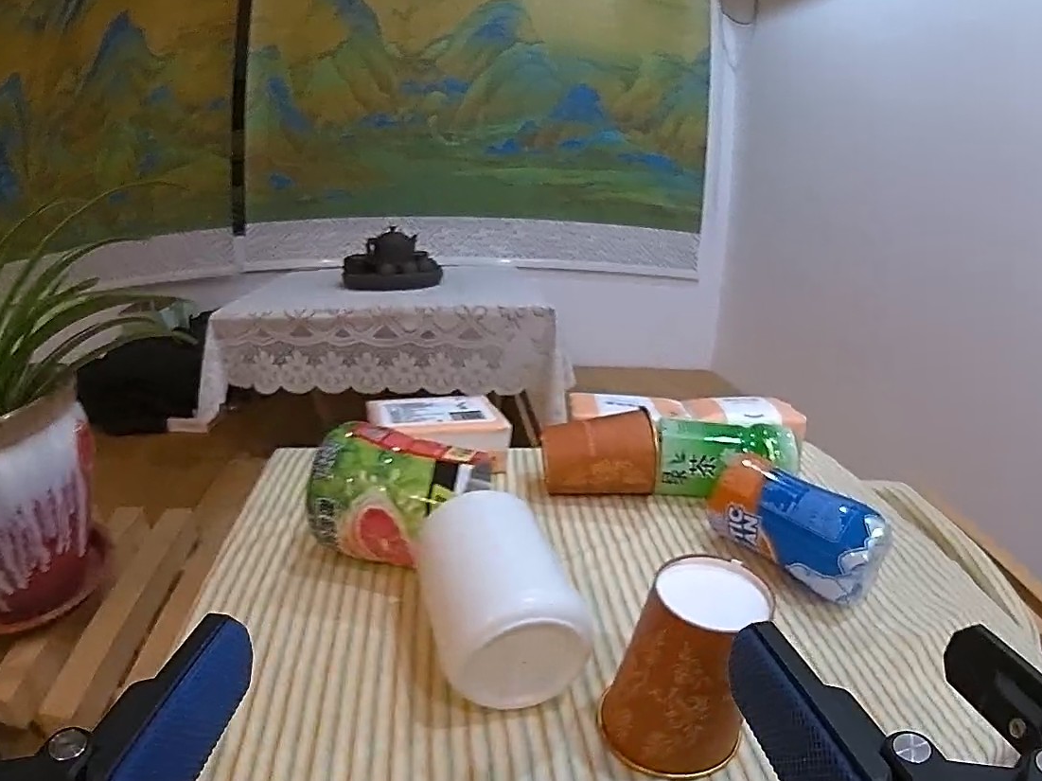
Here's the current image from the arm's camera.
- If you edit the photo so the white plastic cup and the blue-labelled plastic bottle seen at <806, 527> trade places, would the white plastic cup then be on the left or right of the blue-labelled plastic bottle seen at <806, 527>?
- right
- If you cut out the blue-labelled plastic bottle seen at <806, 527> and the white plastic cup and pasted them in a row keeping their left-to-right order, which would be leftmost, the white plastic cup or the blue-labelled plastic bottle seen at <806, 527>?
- the white plastic cup
